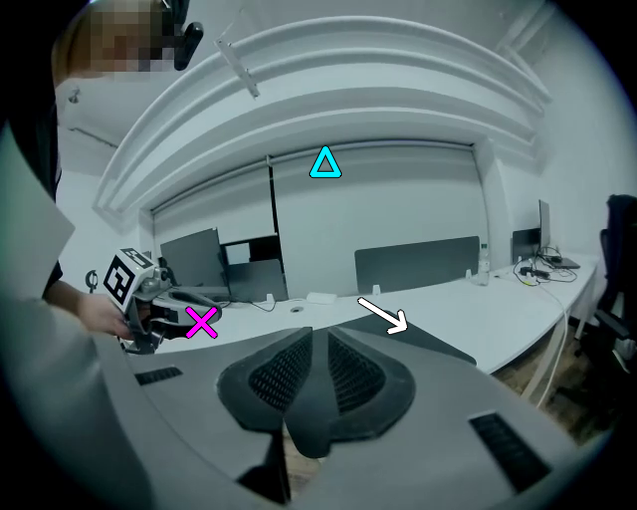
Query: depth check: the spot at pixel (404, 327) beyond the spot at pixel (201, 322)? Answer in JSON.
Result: {"answer": true}
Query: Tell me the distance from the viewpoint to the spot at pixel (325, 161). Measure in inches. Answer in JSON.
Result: {"answer_in": 39.9}
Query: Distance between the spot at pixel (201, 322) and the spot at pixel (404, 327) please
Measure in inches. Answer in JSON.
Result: {"answer_in": 21.5}
